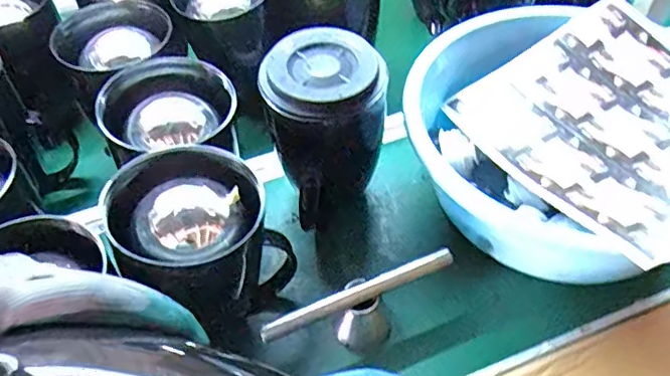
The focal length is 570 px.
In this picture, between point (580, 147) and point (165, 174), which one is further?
point (580, 147)

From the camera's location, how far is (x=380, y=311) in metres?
0.593

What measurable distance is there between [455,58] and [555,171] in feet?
0.615

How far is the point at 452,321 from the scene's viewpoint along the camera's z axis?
0.594 metres

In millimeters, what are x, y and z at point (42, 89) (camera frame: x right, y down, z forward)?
(-325, -109, 629)

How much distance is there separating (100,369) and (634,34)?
0.695 m

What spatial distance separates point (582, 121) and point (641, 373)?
27.2 centimetres

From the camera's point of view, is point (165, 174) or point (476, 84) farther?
point (476, 84)

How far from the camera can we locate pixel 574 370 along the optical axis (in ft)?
1.728

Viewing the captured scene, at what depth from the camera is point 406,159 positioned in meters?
0.718

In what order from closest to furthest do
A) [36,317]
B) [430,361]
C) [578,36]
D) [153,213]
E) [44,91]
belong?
[36,317], [153,213], [430,361], [44,91], [578,36]

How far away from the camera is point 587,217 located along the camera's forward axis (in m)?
0.530

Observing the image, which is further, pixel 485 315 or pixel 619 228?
pixel 485 315

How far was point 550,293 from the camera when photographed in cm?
60.6

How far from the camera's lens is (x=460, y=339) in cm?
58.4

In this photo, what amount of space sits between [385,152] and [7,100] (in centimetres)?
43.8

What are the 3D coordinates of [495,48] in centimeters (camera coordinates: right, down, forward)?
(20.4, -17.7, 72.0)

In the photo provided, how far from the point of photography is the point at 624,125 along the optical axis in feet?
2.030

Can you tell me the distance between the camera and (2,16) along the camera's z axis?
71.2cm

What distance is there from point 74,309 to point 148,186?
0.862ft

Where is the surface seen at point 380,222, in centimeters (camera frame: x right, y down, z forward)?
(5.5, 4.2, 67.8)

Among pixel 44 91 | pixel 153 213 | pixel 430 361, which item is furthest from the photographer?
pixel 44 91

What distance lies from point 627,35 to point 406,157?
0.993ft
